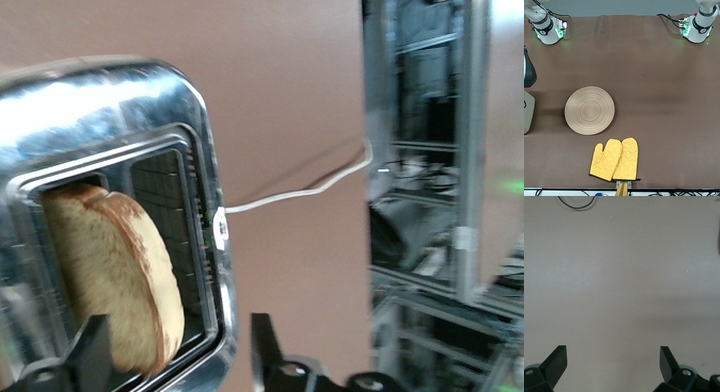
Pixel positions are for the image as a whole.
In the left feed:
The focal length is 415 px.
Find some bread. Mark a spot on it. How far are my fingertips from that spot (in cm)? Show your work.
Where the fingertips would meet: pixel (180, 332), depth ≈ 16.4 cm
Bread: pixel (114, 287), depth ≈ 20.5 cm
Ahead = object depth - fingertip depth = 20.5 - 16.4 = 4.1 cm
Right of the fingertips ≈ -3.5 cm
Down from the fingertips ≈ -0.7 cm
Straight-line distance = sqrt(ahead^2 + right^2 + down^2) = sqrt(4.1^2 + (-3.5)^2 + (-0.7)^2) = 5.4 cm
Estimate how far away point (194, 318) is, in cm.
29.9
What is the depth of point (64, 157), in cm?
20.5
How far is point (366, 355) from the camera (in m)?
0.85
